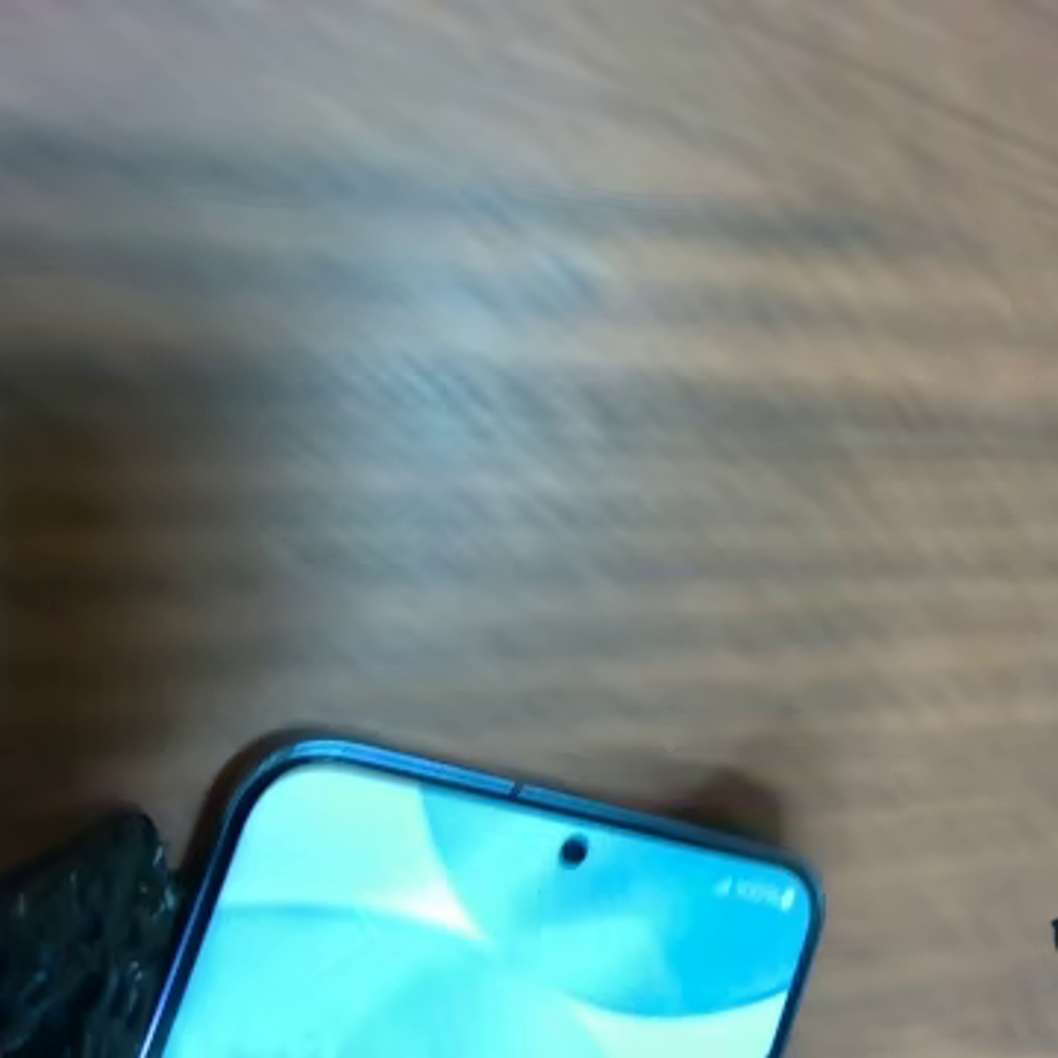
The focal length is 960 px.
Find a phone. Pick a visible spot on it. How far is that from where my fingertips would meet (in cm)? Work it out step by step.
Where the fingertips would meet: at (627, 870), depth ≈ 9.5 cm
Phone: at (448, 912), depth ≈ 10.9 cm
Ahead = object depth - fingertip depth = 10.9 - 9.5 = 1.4 cm
Right of the fingertips ≈ -2.1 cm
Down from the fingertips ≈ 1.0 cm
Total distance = √(ahead² + right² + down²) = √(1.4² + (-2.1)² + 1.0²) = 2.7 cm
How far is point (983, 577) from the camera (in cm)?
14.3
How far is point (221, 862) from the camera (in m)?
0.099
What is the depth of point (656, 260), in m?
0.117
